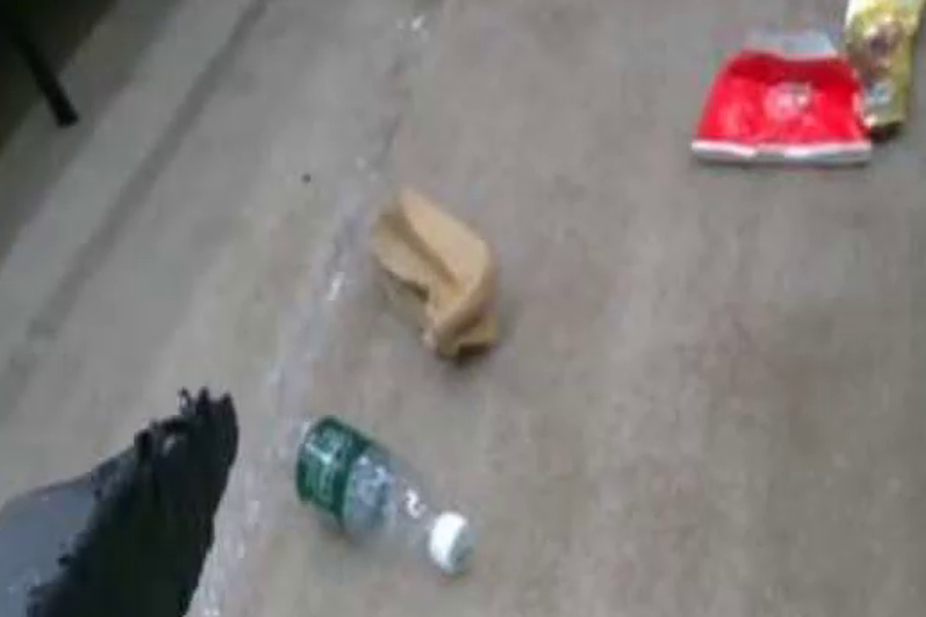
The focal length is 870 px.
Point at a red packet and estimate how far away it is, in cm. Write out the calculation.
Position in the image: (785, 101)
Opposite edges: (708, 97), (860, 97)
Size in the image = 860 − 708 = 152 px
Actual size ≈ 14.3 cm
Depth = focal length × actual size / size in the image = 870 × 14.3 / 152 = 81.8 cm
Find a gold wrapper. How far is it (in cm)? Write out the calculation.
Position in the image: (887, 11)
Opposite edges: (844, 36), (913, 49)
Size in the image = √((913 − 844)² + (49 − 36)²) = 70 px
Actual size ≈ 6.8 cm
Depth = focal length × actual size / size in the image = 870 × 6.8 / 70 = 84.5 cm
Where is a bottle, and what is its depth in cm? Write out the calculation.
Position in the image: (351, 476)
Opposite edges: (300, 441), (463, 567)
Size in the image = √((463 − 300)² + (567 − 441)²) = 206 px
Actual size ≈ 15.5 cm
Depth = focal length × actual size / size in the image = 870 × 15.5 / 206 = 65.5 cm
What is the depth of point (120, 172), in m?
1.142
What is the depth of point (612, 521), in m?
0.673
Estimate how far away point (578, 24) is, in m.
1.075
